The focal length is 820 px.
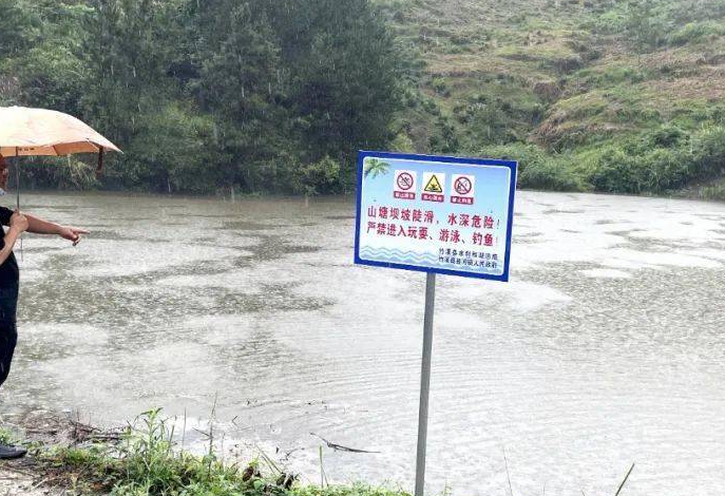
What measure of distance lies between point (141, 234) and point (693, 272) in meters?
10.3

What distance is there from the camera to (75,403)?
20.4 ft

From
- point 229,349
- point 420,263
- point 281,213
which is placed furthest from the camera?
point 281,213

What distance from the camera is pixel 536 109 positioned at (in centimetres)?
4565

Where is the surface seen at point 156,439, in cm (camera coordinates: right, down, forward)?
(-125, 116, 495)

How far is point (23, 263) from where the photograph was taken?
1233cm

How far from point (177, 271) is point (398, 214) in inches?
359

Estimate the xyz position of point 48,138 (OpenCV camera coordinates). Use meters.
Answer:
(-1.60, -0.56, 4.08)

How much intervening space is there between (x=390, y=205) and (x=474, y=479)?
2.21 m

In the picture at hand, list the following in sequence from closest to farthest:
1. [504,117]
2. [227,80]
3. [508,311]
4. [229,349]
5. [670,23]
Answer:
[229,349]
[508,311]
[227,80]
[504,117]
[670,23]

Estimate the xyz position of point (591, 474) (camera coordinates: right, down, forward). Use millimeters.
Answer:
(1461, 1448, 5447)

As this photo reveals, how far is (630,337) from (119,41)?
844 inches

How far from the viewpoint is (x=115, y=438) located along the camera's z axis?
15.7ft

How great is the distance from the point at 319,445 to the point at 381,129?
24.6 meters

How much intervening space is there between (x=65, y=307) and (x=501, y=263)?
727 centimetres

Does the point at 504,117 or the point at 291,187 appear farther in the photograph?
the point at 504,117

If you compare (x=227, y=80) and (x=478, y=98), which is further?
(x=478, y=98)

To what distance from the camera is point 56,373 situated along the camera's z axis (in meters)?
7.02

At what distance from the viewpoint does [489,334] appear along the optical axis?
9.38m

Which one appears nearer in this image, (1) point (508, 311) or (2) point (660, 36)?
(1) point (508, 311)

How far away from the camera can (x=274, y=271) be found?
507 inches

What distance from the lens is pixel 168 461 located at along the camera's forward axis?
163 inches

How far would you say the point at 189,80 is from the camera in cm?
2845
